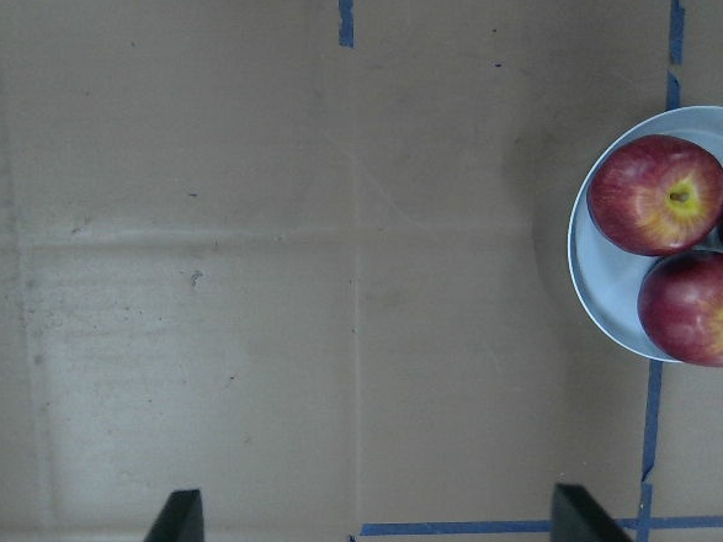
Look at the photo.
**Along the approach vector, what's the offset from the TCP to the apple near (x=655, y=192)? I need it in inches. Return JSON.**
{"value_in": 8.1}

**Should the arm shift up or down, in the image from its camera, to be aimed at the apple near (x=655, y=192)? Return JSON.**
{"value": "up"}

**lateral delta fingertips to the apple near (x=655, y=192)
I need it in inches. Return JSON. Use signs: + is left.**
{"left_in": -7.4}

